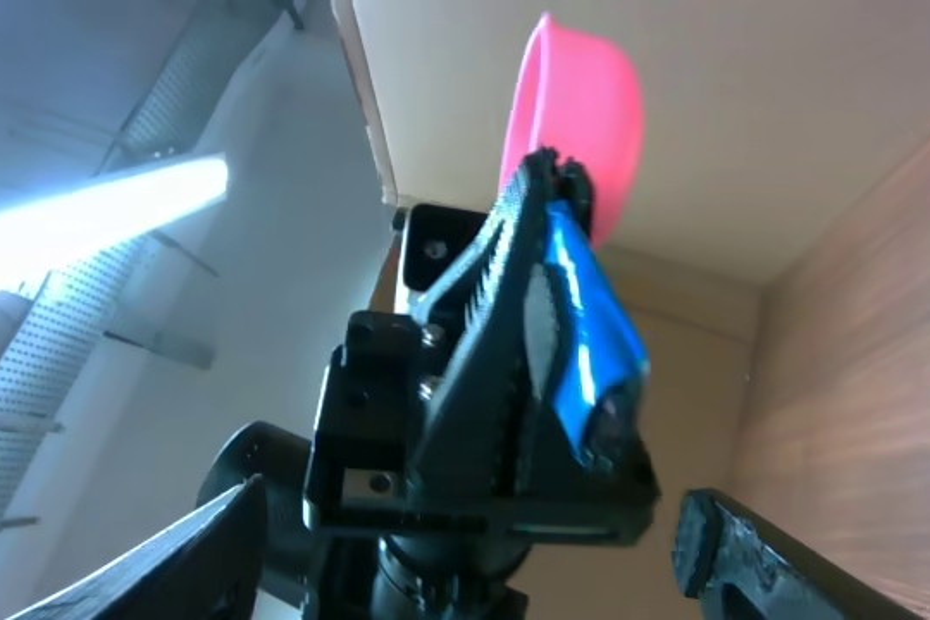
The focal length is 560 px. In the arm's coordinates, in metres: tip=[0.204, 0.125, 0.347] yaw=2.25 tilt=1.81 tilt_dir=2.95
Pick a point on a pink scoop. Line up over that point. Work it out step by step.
Pink scoop: pixel (576, 114)
Spot straight below the gripper: right of the image
Error right in the image: about 0.098 m, ignoring height (the point only appears left of the landing spot because of the viewpoint)
Error up in the image: about 0.003 m
Image right, in the arm's axes = (cos(yaw), sin(yaw)) = (cos(2.25), sin(2.25)) = (-0.628, 0.778)
Image up, in the arm's axes = (-sin(yaw), cos(yaw)) = (-0.778, -0.628)
Move = error right * image right + error up * image up = 0.098 * (-0.628, 0.778) + 0.003 * (-0.778, -0.628) = (-0.064, 0.074) m
Target = tip + move = (0.204, 0.125) + (-0.064, 0.074) = (0.140, 0.199) m
Length of the move = sqrt((-0.064)^2 + 0.074^2) = 0.098 m
Lined up to begin with (within 0.02 m)? 0.098 >= 0.02, so no
